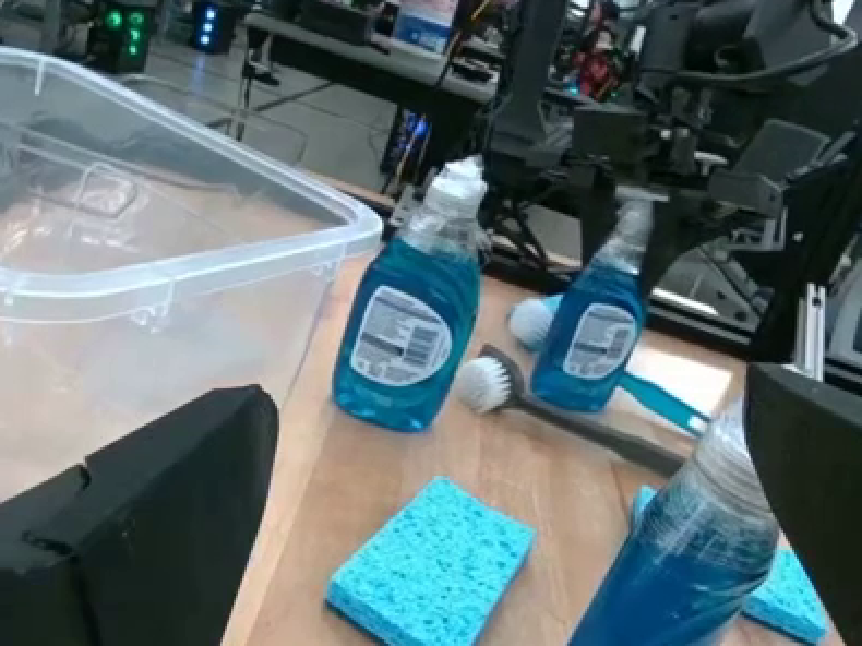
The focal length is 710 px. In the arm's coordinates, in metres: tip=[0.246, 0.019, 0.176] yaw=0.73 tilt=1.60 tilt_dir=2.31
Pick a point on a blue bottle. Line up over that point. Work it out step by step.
Blue bottle: pixel (594, 330)
Where the gripper would land: below the picture
Offset right in the picture ≈ 0.138 m
Offset up in the picture ≈ 0.366 m
Picture right, in the arm's axes = (cos(yaw), sin(yaw)) = (cos(0.73), sin(0.73)) = (0.745, 0.667)
Picture up, in the arm's axes = (-sin(yaw), cos(yaw)) = (-0.667, 0.745)
Move = offset right · picture right + offset up · picture up = 0.138 · (0.745, 0.667) + 0.366 · (-0.667, 0.745) = (-0.141, 0.365) m
Goal = tip + move = (0.246, 0.019) + (-0.141, 0.365) = (0.105, 0.384) m
Length of the move = √((-0.141)² + 0.365²) = 0.391 m
Lined up before the move (within 0.02 m)? 0.391 ≥ 0.02, so no
